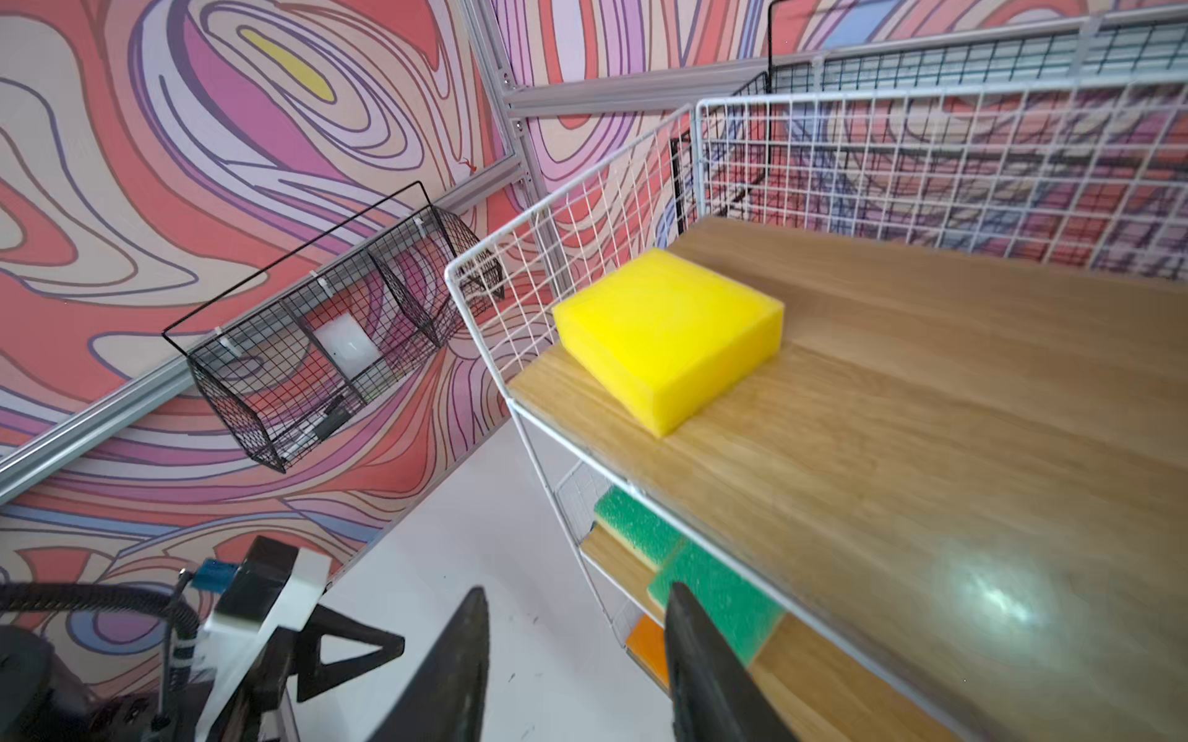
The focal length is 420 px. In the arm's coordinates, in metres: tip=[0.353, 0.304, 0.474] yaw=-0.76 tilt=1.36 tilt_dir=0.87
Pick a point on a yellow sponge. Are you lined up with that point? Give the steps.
Yellow sponge: at (670, 331)
Where the gripper would land, going straight down: (604, 676)
Error right in the picture: about 0.043 m
Error up in the picture: about 0.110 m
Picture right, in the arm's axes = (cos(yaw), sin(yaw)) = (cos(-0.76), sin(-0.76)) = (0.725, -0.689)
Picture up, in the arm's axes = (-sin(yaw), cos(yaw)) = (0.689, 0.725)
Move = error right * picture right + error up * picture up = 0.043 * (0.725, -0.689) + 0.110 * (0.689, 0.725) = (0.107, 0.050) m
New position = tip + move = (0.353, 0.304) + (0.107, 0.050) = (0.460, 0.354) m
Distance to move = sqrt(0.107^2 + 0.050^2) = 0.118 m
Lined up (within 0.02 m)? 0.118 >= 0.02, so no
